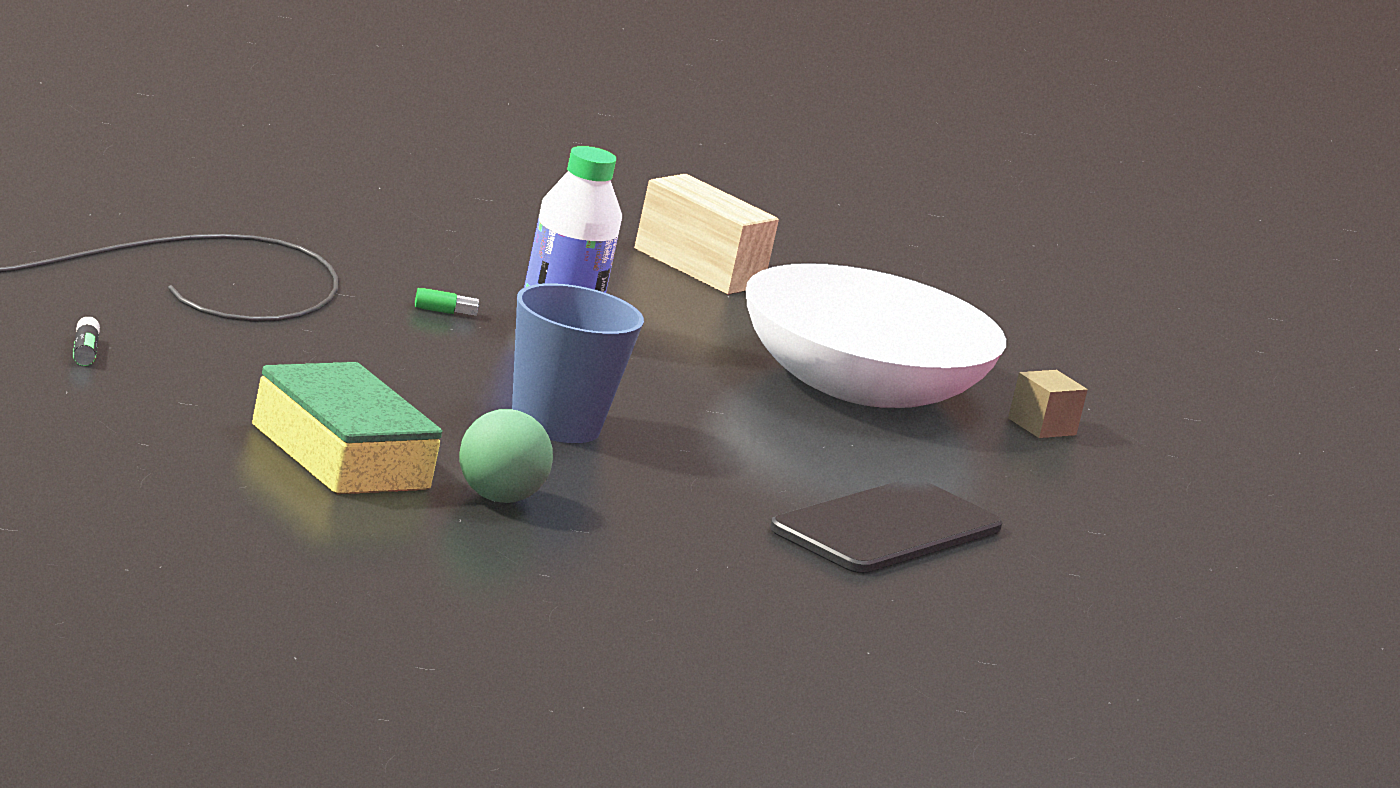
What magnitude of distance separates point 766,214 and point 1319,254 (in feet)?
1.801

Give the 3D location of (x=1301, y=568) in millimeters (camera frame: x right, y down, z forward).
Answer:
(385, 112, 3551)

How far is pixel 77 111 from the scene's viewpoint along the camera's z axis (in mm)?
3889

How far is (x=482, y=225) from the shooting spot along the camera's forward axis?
151.25 inches

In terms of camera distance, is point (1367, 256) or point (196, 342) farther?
point (1367, 256)

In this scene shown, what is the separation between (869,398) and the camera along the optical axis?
3.633 m

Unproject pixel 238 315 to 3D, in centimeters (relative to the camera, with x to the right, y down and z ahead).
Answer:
(-29.7, -5.0, 356.9)

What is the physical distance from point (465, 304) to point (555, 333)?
0.216 m

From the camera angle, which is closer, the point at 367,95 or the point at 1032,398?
the point at 1032,398

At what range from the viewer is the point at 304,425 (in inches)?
132.02

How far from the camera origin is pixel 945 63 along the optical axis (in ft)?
14.572

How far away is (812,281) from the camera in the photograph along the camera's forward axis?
375.1 centimetres

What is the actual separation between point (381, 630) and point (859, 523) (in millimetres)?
404

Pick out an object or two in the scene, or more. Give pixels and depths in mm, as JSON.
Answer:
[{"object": "block", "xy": [705, 232], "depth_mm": 3817}, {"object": "phone", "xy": [886, 525], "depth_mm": 3447}]

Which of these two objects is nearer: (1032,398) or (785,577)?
(785,577)

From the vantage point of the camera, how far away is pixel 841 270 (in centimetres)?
375.9

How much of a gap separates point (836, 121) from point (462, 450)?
0.946 m

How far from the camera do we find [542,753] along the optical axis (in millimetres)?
3044
